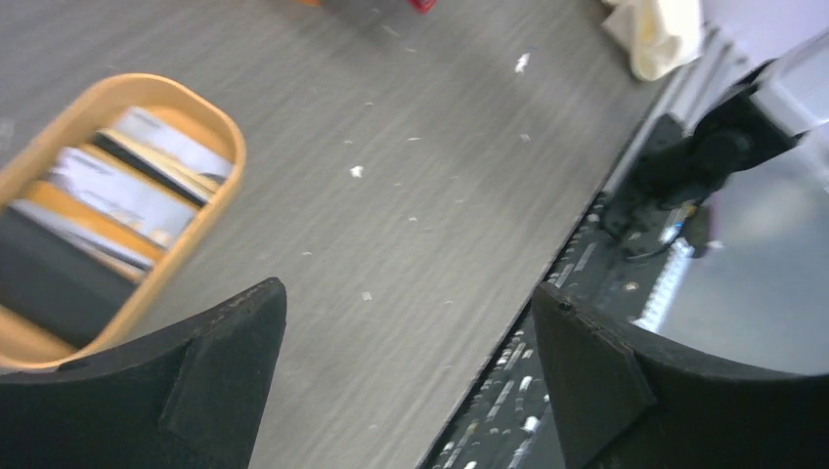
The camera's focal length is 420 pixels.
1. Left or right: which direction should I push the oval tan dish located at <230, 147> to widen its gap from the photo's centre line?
left
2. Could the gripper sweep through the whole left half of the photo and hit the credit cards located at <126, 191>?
yes
